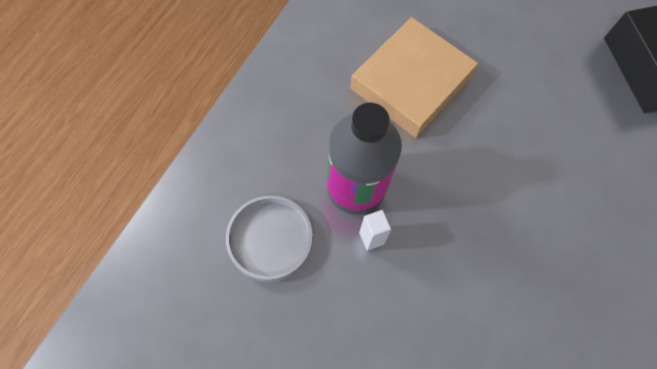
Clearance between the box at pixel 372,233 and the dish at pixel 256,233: 4.9 cm
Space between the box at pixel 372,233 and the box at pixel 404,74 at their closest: 11.5 cm
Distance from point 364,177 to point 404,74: 18.4 cm
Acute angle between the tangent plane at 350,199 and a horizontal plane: 90 degrees
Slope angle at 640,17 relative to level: 0 degrees
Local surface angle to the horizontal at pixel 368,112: 0 degrees
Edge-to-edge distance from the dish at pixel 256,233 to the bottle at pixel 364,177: 3.3 cm
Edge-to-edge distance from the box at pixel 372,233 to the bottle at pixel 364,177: 1.7 cm
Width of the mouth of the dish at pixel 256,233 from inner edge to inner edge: 8.1 cm
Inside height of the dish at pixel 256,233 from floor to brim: 1.3 cm
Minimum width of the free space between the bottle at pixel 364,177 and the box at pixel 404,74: 5.7 cm
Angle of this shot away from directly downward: 21 degrees
